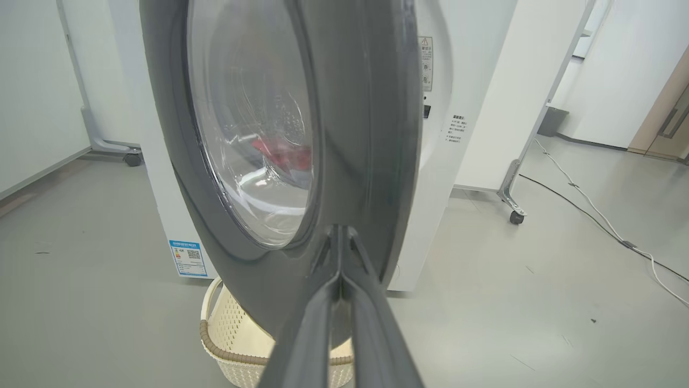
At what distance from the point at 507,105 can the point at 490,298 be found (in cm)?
62.5

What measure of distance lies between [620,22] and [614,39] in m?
0.145

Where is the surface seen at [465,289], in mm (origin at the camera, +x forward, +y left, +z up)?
(687, -312, -218)

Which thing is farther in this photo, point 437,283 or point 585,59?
point 585,59

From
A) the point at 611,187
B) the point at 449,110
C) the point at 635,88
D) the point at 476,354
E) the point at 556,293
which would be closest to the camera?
the point at 449,110

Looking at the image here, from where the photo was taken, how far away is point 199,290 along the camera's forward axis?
1.727 feet

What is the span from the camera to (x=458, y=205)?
1.060m

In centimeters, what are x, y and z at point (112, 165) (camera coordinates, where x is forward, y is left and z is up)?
(83.8, 77.3, 13.5)

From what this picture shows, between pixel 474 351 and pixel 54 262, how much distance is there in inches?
34.54

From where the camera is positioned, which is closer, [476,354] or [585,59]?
[476,354]

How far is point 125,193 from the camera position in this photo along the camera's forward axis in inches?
28.32

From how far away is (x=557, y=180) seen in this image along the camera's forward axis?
1.503 metres

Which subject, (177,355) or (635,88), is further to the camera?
(635,88)

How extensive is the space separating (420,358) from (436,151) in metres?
0.402

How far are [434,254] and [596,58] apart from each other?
2706mm

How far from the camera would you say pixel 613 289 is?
0.784 meters

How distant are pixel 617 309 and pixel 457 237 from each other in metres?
0.471

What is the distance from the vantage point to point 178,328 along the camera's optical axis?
1.492 feet

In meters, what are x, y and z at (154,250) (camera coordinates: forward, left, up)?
(0.582, 0.433, -0.099)

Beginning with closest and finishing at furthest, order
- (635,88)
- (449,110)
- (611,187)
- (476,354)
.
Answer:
(449,110) < (476,354) < (611,187) < (635,88)

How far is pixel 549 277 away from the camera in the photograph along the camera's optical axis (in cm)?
78.1

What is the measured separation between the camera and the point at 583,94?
2.268 m

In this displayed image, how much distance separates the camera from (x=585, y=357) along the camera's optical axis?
56.5 centimetres
